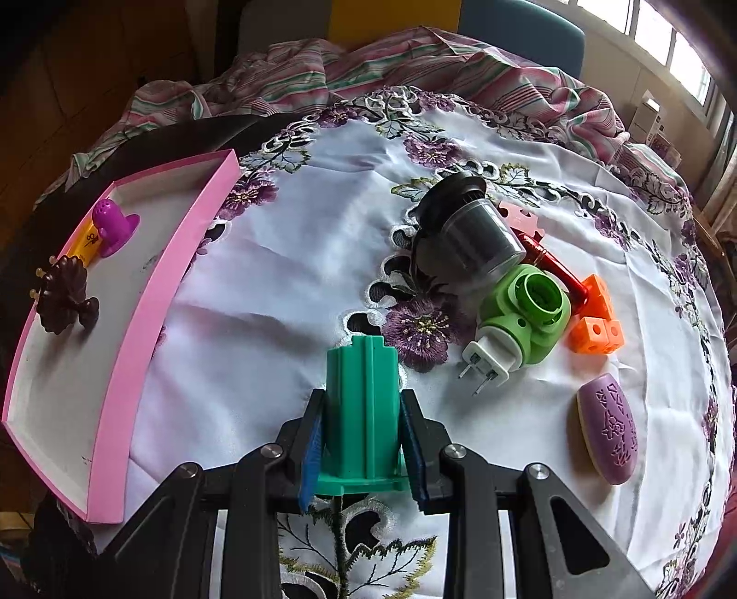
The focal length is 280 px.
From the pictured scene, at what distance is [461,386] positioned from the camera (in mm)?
148

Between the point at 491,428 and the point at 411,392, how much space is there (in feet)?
0.205

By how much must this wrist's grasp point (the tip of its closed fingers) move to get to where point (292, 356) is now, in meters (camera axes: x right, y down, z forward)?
(-0.039, -0.017, 0.022)

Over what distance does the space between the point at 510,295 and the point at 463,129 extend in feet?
0.989

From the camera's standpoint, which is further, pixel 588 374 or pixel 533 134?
pixel 533 134

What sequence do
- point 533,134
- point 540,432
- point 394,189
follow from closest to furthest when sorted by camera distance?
1. point 540,432
2. point 394,189
3. point 533,134

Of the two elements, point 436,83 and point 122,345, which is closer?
point 122,345

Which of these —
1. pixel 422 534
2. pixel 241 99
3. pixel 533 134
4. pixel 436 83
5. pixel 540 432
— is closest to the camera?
pixel 422 534

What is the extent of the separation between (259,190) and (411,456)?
238 millimetres

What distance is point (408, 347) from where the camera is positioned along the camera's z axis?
0.157m

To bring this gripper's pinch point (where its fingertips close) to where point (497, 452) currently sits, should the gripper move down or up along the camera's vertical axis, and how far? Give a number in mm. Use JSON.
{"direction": "down", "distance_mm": 34}

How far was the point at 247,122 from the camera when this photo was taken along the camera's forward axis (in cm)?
33.0

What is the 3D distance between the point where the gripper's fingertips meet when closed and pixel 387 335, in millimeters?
44

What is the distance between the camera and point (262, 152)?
0.841ft

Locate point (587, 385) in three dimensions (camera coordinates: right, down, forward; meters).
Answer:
(0.139, 0.039, 0.130)

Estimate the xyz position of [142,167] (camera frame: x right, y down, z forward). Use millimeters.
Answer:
(-343, -242, 292)

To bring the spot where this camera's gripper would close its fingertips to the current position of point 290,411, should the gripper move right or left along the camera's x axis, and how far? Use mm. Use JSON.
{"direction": "left", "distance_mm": 38}

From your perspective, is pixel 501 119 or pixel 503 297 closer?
pixel 503 297

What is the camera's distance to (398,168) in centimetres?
24.0

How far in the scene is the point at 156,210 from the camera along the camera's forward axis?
0.212 m

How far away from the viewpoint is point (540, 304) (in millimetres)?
143

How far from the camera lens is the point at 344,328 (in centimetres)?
16.0

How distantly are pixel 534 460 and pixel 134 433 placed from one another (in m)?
0.234

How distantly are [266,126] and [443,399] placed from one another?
39.0 cm

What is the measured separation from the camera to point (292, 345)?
15.4 centimetres

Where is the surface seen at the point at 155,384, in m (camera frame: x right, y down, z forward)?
(-0.124, 0.037, 0.134)

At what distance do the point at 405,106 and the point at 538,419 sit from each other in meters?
0.391
